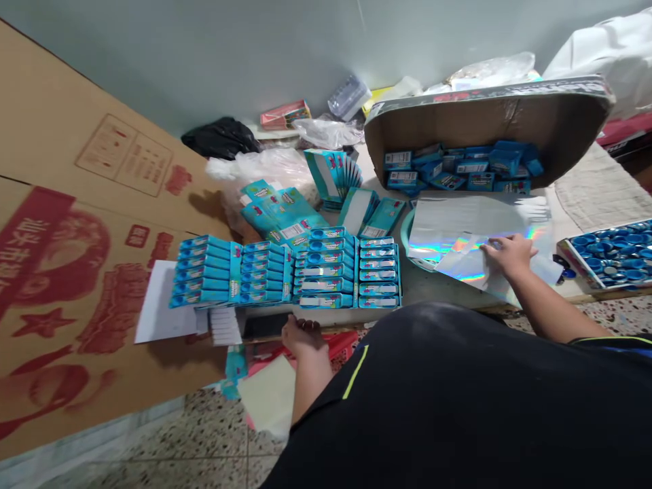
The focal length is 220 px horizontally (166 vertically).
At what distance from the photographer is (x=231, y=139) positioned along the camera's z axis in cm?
99.4

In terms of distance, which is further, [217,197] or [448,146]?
[217,197]

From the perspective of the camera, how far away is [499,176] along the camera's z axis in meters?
0.584

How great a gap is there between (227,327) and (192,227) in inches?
16.80

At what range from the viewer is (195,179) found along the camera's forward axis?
2.814 ft

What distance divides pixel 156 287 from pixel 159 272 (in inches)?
2.01

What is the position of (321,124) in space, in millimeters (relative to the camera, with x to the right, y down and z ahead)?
(-10, -617, 856)

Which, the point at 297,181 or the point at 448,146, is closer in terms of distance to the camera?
the point at 448,146

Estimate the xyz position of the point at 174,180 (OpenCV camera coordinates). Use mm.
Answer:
(-448, -264, 790)

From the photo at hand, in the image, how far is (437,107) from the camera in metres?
0.575

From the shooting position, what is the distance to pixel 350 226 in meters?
0.743

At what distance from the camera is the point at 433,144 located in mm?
647

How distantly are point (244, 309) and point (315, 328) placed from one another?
42.4 centimetres

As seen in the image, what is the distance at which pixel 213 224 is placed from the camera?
0.857 meters

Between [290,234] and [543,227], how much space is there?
29.78 inches

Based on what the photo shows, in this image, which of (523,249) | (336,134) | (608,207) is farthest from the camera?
(336,134)

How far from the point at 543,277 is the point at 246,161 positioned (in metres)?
0.930

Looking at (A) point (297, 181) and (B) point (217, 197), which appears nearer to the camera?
(A) point (297, 181)

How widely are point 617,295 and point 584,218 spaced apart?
286 mm

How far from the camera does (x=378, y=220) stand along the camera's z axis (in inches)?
27.92

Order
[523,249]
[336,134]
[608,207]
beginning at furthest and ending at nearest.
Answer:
[336,134] > [608,207] > [523,249]

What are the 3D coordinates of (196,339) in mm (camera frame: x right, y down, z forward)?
(-350, 357, 718)

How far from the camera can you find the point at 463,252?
1.636 feet
